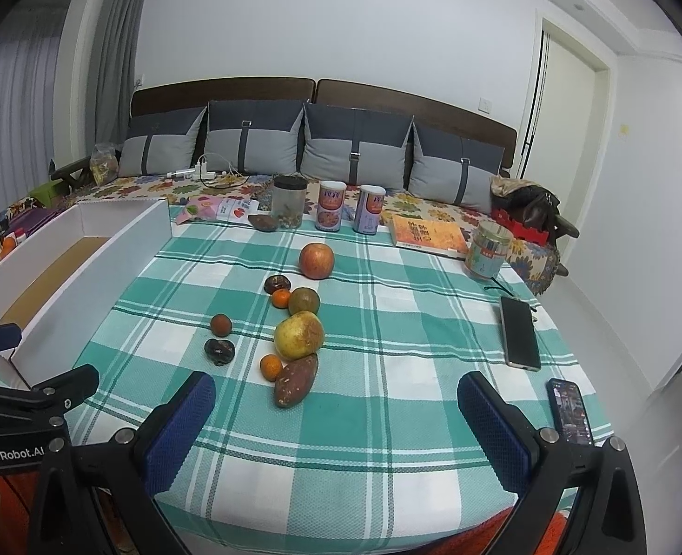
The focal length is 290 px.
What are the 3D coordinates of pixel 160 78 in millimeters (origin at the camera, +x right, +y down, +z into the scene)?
(-1189, -1351, 1279)

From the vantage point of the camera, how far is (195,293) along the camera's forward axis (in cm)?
44.3

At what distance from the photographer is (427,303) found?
512 mm

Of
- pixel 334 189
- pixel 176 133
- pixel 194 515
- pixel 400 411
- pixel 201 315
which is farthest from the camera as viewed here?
pixel 176 133

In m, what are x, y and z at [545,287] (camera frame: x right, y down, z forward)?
(1.069, 0.042, 1.225)

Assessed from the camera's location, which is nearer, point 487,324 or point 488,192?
point 487,324

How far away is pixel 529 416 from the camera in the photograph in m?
0.313

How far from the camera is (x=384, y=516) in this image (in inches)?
8.02

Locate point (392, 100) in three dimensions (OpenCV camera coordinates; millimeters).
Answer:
(297, -1008, 1394)

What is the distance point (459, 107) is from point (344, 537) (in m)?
1.901

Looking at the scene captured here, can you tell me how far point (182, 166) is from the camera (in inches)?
53.62

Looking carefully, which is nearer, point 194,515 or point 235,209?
point 194,515

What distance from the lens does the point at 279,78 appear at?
133.8 cm

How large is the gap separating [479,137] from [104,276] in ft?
6.156

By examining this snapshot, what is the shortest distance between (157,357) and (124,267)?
20.6cm

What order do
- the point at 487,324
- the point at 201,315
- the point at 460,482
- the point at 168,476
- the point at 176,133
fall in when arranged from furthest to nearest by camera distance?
the point at 176,133
the point at 487,324
the point at 201,315
the point at 460,482
the point at 168,476

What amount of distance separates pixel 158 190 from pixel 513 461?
1471mm

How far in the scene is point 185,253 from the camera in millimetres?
542

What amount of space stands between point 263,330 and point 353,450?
212 mm

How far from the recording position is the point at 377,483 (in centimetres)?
23.4

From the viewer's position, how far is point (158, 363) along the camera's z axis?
31.0 centimetres

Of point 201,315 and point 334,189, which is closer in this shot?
point 201,315

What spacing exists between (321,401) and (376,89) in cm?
162.5
